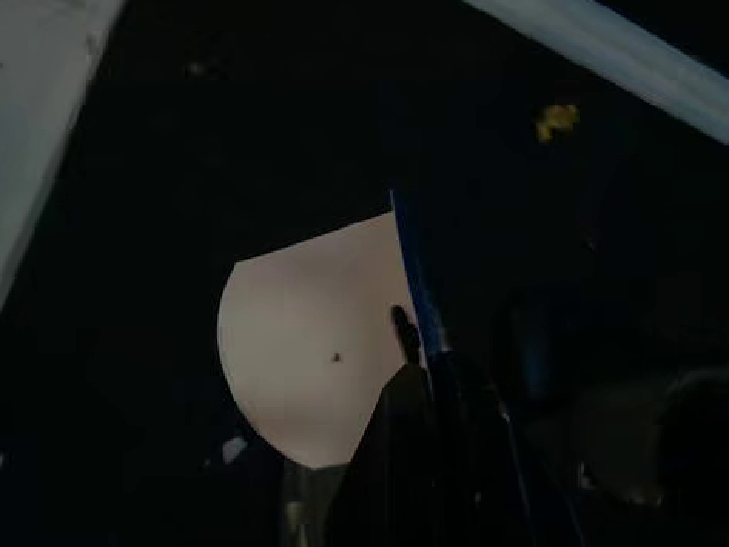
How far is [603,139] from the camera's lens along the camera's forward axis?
601mm

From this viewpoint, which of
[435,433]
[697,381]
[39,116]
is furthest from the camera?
[39,116]

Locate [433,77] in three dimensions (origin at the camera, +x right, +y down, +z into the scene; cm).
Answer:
(6.2, -17.3, 56.2)

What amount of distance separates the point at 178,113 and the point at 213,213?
0.09m

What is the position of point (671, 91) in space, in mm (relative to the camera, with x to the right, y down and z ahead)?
(301, -178, 611)

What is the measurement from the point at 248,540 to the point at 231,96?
38.0 centimetres

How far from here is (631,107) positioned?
0.60 meters

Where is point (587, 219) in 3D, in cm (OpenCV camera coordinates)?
(21.7, -5.2, 60.4)

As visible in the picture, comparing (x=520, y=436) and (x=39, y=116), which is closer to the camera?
(x=520, y=436)

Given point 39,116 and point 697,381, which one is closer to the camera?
point 697,381

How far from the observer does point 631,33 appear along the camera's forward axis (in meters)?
0.59

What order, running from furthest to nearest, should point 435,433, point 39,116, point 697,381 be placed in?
point 39,116, point 697,381, point 435,433

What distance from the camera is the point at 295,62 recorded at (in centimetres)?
53.7

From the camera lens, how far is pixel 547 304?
599 mm

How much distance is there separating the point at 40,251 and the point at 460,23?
15.84 inches

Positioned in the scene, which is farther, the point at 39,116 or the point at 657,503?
the point at 39,116

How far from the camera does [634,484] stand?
0.30 m

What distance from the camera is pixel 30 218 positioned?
506 millimetres

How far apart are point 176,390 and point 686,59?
22.23 inches

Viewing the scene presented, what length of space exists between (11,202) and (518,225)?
1.415ft

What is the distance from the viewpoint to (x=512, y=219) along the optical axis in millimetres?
589

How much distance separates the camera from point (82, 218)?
513 millimetres

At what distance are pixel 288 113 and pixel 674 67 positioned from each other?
1.241 feet
